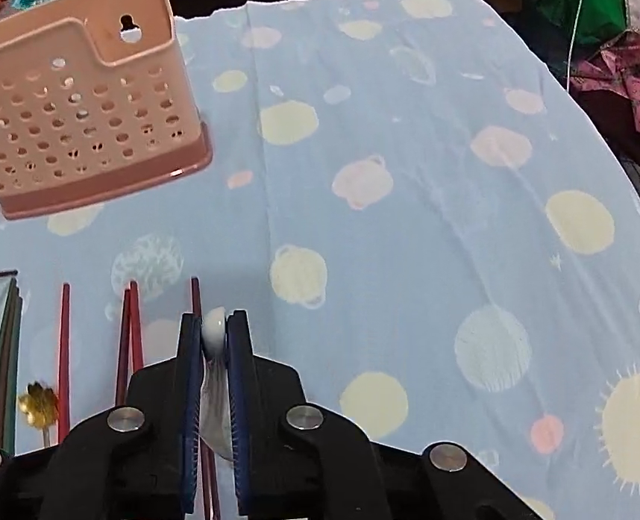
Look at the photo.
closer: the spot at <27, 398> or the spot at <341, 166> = The spot at <27, 398>
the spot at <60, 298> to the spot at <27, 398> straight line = 7.6 centimetres
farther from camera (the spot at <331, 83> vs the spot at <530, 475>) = The spot at <331, 83>
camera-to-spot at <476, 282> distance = 25.7 centimetres
